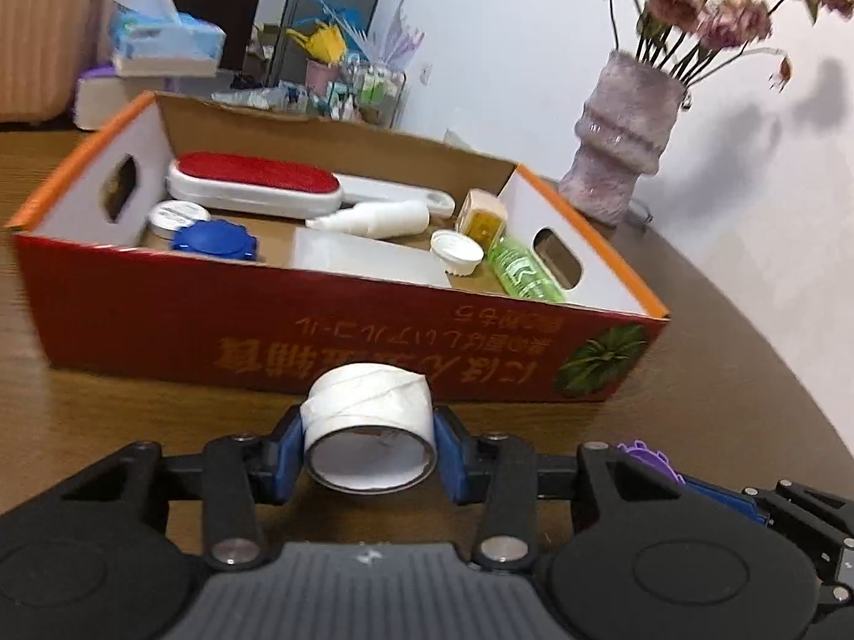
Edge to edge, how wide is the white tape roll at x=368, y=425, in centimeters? 4 cm
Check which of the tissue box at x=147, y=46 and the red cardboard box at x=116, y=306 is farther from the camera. the tissue box
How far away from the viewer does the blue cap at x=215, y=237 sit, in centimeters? 26 cm
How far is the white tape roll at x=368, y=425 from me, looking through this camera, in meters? 0.13 m
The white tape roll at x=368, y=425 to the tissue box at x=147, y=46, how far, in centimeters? 40 cm
